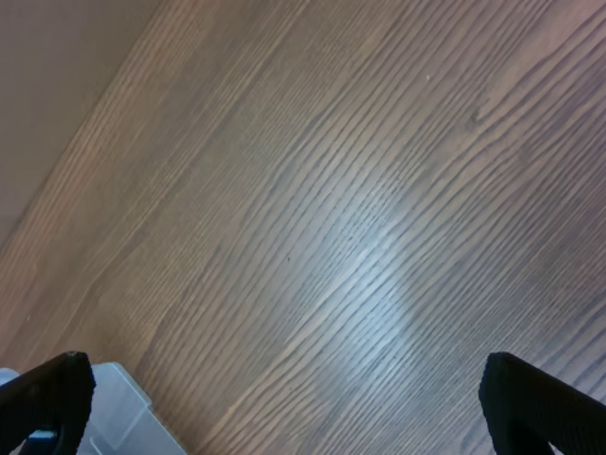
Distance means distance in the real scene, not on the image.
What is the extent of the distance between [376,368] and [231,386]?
0.490ft

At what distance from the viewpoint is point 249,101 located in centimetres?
43.1

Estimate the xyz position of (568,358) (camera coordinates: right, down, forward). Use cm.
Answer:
(20.8, 10.2, 33.0)

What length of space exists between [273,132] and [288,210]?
0.273 ft

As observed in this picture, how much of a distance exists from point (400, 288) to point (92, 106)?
424 millimetres

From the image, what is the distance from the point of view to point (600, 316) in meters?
0.326

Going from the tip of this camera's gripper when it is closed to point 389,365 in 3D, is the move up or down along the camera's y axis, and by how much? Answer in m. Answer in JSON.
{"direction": "down", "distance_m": 0.089}

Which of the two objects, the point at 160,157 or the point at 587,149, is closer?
the point at 587,149

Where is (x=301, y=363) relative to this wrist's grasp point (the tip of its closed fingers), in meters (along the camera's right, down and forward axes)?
(0.003, 0.096, 0.299)

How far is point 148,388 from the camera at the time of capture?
0.444m

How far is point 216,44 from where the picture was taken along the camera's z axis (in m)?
0.447

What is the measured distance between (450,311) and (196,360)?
259 millimetres

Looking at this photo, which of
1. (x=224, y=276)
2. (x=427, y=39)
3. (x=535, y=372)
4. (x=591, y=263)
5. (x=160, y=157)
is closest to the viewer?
(x=535, y=372)

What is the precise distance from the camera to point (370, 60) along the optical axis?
39.4 cm

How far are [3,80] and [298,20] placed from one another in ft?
1.018

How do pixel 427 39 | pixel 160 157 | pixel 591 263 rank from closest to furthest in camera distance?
pixel 591 263 → pixel 427 39 → pixel 160 157

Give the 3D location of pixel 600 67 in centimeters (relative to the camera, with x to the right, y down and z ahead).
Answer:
(23.7, -12.8, 33.8)

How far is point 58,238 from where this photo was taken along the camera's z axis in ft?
1.639

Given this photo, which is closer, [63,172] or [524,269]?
[524,269]

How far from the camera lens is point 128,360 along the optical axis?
17.92 inches

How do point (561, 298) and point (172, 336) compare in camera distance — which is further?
point (172, 336)

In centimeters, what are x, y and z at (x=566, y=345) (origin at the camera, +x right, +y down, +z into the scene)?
(20.6, 9.3, 33.1)

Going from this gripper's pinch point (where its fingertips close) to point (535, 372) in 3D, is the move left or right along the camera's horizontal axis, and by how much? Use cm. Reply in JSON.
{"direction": "right", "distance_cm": 5.1}

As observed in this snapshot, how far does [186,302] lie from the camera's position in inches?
17.21

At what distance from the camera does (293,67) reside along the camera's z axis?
0.418 meters

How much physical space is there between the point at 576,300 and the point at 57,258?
21.63 inches

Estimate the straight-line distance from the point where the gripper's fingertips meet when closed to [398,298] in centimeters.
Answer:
29.3
